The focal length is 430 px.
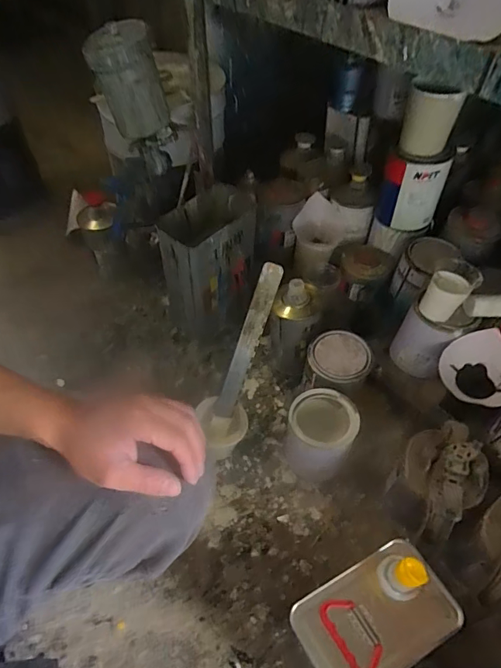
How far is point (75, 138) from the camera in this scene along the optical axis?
152.3 centimetres

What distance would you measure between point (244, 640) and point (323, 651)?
180 millimetres

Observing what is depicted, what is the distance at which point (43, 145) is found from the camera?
1.482m

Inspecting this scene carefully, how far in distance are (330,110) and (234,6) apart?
1.151 ft

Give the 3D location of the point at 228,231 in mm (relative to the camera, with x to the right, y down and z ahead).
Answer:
(-40, -172, 770)

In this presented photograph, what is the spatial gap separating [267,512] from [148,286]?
1.920 feet

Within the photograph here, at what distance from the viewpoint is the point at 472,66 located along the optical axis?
1.536ft

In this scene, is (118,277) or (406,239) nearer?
(406,239)

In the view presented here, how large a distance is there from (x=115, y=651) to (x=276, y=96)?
1.268 m

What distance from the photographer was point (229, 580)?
615 millimetres

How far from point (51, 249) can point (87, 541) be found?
0.934 meters

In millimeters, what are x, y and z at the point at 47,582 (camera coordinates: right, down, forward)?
(-192, 235, 365)

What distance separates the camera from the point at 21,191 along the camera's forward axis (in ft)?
3.716

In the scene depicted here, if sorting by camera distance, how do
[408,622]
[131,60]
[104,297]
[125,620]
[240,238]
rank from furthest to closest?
[104,297], [240,238], [131,60], [125,620], [408,622]

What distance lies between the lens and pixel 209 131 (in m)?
0.846

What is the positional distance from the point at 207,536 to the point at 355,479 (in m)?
0.271

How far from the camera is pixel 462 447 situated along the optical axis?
1.875 ft

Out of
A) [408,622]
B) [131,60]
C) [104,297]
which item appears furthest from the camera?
[104,297]

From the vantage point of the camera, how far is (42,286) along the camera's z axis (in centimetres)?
100.3

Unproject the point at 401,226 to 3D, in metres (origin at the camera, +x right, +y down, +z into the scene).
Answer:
(0.282, -0.195, 0.862)

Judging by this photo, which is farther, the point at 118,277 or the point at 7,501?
the point at 118,277

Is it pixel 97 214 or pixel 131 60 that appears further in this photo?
pixel 97 214

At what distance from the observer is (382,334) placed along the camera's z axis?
85.9cm
